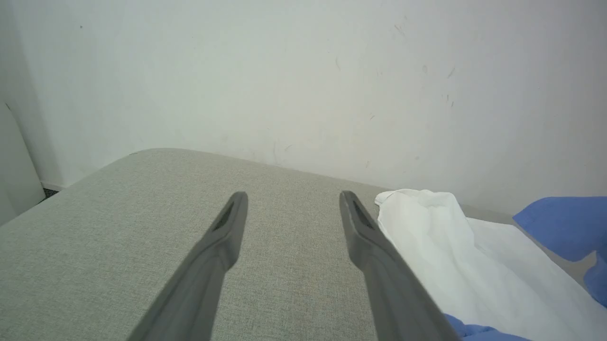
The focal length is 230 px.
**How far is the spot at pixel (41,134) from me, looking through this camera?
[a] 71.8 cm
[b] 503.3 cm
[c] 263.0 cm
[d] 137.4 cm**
a

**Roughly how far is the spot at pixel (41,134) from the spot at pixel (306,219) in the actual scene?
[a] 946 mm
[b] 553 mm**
a

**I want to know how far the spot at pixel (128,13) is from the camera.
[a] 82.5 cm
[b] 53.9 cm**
b

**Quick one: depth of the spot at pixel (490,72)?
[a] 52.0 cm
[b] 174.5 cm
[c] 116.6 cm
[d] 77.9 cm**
a

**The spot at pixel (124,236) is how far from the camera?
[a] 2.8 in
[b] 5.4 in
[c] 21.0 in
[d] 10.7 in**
d

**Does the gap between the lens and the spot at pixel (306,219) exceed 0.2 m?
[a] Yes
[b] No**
a

